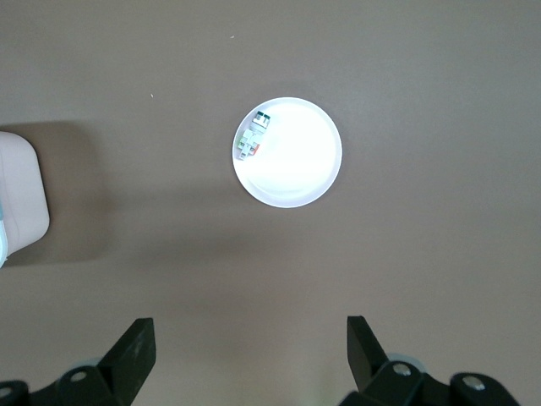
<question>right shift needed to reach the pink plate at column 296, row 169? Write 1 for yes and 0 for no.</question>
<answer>1</answer>
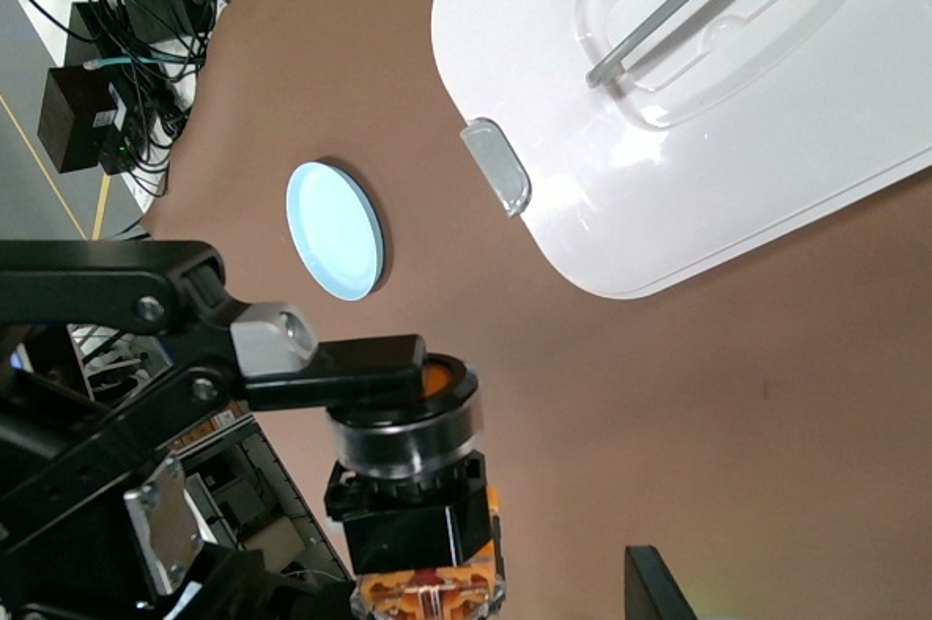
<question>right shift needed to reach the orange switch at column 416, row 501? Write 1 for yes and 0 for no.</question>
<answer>0</answer>
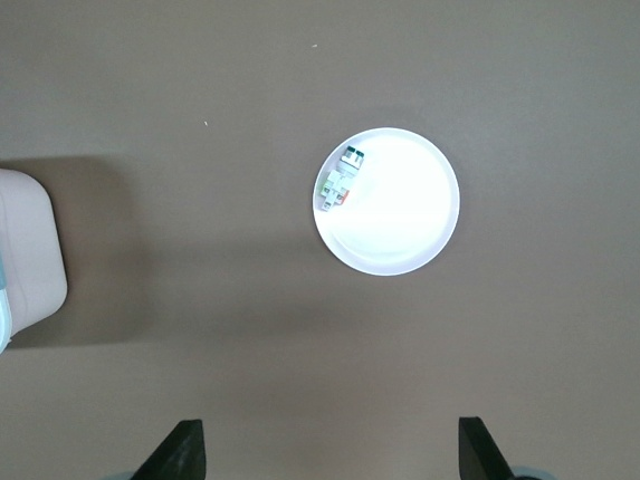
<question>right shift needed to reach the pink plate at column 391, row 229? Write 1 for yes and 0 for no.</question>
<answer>1</answer>
